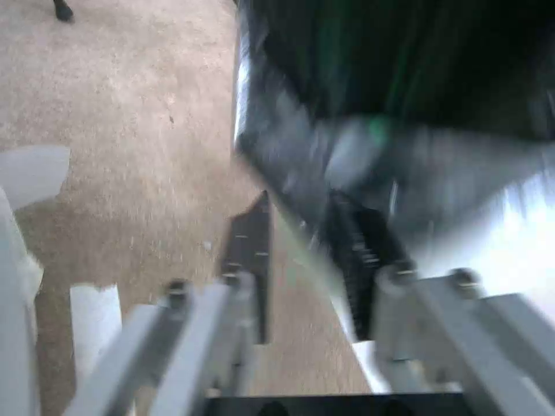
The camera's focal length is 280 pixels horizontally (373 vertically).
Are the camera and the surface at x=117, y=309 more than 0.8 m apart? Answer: no
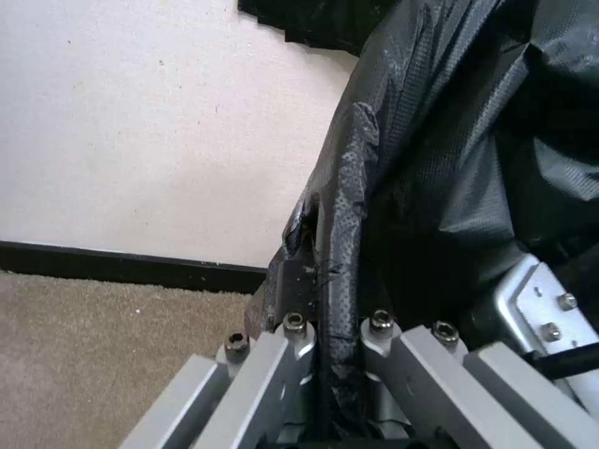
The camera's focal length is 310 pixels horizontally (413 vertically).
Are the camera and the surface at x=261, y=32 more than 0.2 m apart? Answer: yes
